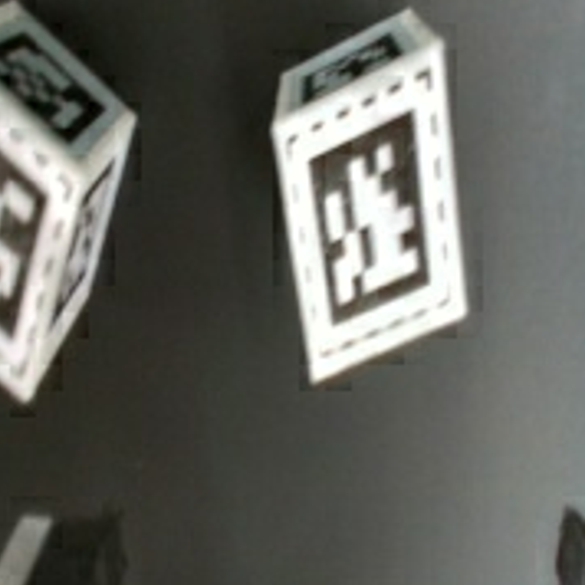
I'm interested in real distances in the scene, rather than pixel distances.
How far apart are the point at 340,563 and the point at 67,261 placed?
89 millimetres

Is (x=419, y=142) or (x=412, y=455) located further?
(x=412, y=455)

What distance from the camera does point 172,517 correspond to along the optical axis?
14.9 centimetres

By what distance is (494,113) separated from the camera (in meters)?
0.12

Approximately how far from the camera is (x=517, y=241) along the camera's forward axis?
5.11 inches

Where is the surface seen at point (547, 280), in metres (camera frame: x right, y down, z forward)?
(0.065, -0.002, 0.132)

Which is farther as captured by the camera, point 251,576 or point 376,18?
point 251,576

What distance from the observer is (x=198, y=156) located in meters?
0.13

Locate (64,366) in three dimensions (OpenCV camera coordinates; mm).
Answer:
(-61, 11, 140)

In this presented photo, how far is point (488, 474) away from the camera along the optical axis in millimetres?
144

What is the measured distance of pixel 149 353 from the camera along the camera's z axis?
139 mm

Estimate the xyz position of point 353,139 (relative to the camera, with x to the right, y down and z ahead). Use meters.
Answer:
(0.011, -0.016, 0.095)

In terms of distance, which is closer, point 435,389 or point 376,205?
point 376,205

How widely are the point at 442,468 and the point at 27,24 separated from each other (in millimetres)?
121

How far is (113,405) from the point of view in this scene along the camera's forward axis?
0.467 ft

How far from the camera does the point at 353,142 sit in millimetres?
95

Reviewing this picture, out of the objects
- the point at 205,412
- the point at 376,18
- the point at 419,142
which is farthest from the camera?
the point at 205,412

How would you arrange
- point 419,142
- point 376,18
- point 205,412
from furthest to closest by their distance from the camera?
point 205,412 → point 376,18 → point 419,142

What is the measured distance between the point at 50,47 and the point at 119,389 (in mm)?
52

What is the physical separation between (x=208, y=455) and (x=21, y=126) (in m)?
0.07

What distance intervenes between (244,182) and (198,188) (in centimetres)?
1.1

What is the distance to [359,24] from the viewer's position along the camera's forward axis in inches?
4.72
